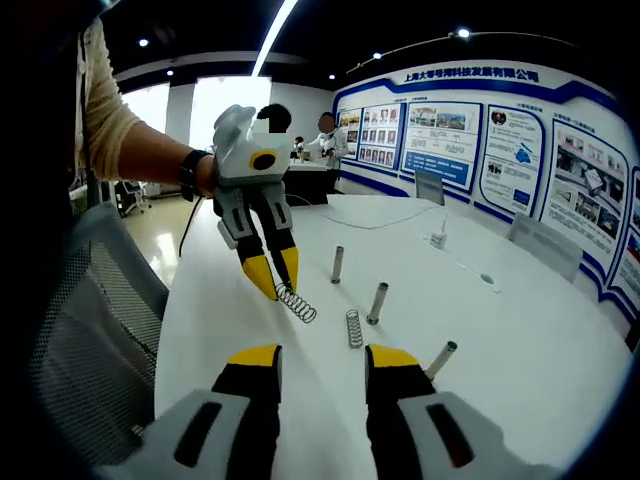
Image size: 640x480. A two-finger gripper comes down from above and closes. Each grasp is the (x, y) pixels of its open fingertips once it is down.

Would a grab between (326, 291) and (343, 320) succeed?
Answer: No

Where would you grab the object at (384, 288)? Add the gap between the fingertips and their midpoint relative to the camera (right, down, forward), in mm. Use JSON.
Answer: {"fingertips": [[371, 296], [384, 313]], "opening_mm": 32, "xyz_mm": [65, 70, 244]}

